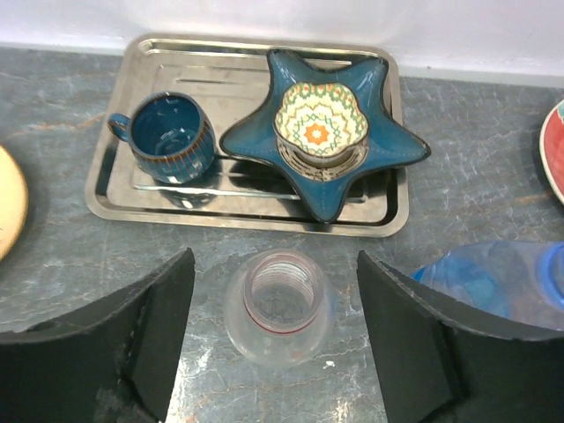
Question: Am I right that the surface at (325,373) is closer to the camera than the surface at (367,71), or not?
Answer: Yes.

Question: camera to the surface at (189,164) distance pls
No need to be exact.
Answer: 0.34 m.

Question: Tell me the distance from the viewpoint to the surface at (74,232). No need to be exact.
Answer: Looks like 0.36 m.

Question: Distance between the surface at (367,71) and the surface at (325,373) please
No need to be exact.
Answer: Just about 0.32 m.

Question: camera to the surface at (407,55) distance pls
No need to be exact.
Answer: 0.45 m or so.

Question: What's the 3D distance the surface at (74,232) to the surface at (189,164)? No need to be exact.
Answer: About 0.15 m, straight-line.

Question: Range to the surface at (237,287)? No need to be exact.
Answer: Somewhere near 0.34 m.

